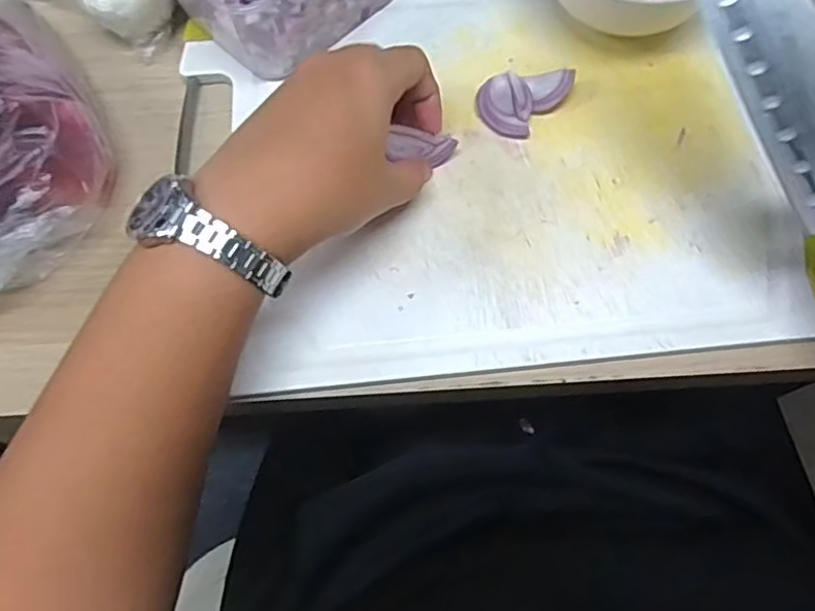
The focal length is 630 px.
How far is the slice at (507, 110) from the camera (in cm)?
35.7
